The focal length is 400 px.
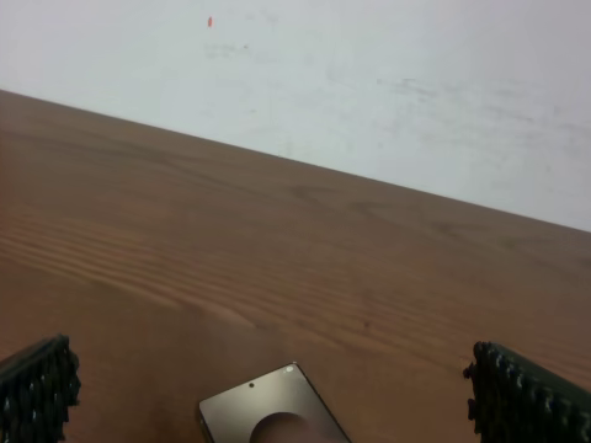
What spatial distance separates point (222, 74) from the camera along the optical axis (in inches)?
22.55

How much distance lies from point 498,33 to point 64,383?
1.952ft

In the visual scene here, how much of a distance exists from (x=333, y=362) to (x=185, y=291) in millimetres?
136

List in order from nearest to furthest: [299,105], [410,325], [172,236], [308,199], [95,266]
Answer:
[95,266]
[410,325]
[172,236]
[308,199]
[299,105]

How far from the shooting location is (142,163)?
20.21 inches

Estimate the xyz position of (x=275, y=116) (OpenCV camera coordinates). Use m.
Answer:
(-0.031, -0.156, 0.594)

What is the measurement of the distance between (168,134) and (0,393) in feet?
1.899

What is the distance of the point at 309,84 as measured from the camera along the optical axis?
0.567m

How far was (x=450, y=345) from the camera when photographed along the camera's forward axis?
0.354 metres

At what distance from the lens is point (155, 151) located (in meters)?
0.545

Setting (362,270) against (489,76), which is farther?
(489,76)

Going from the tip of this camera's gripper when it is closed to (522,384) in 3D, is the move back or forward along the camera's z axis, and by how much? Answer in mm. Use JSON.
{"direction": "back", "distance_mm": 18}

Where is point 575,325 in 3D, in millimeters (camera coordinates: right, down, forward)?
(288, 107, 418)

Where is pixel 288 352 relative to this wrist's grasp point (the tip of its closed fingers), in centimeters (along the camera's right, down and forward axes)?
(-0.1, 6.7, 21.3)

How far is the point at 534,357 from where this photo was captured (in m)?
0.365

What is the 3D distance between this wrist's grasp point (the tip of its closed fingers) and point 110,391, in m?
0.206

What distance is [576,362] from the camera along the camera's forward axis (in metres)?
0.371

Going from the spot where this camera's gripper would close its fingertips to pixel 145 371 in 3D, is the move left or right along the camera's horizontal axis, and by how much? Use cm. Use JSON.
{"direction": "left", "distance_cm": 9.8}

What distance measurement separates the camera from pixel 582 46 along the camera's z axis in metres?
0.512

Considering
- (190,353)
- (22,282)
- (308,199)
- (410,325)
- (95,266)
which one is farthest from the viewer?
(308,199)

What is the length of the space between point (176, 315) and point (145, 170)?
0.250 metres

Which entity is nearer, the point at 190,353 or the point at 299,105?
the point at 190,353

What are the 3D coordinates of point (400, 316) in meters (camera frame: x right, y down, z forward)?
(0.096, 0.088, 0.371)

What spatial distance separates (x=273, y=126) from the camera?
1.975 ft

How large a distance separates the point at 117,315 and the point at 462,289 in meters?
0.338

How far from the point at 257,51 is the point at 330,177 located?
0.205 metres
